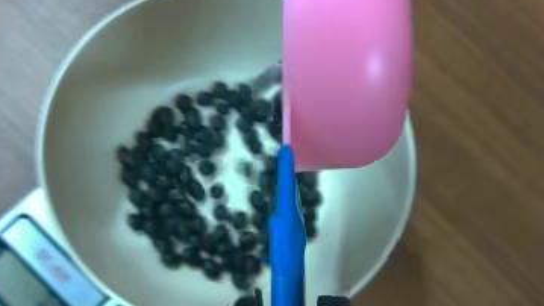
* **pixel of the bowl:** (88, 97)
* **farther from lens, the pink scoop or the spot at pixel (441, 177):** the spot at pixel (441, 177)
